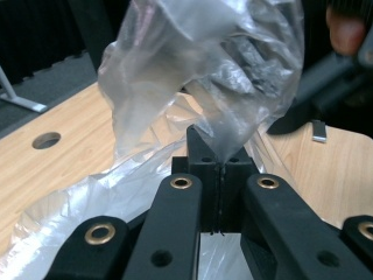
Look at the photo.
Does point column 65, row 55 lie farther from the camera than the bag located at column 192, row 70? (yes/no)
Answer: Yes
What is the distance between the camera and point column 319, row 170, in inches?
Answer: It's about 14.6 in away.
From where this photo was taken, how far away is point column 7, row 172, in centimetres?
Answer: Point column 7, row 172 sits about 40.3 cm away.
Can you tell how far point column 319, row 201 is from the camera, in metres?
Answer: That's 0.328 m.
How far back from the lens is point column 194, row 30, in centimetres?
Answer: Its depth is about 8.5 cm.
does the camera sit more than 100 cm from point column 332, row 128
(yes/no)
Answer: No
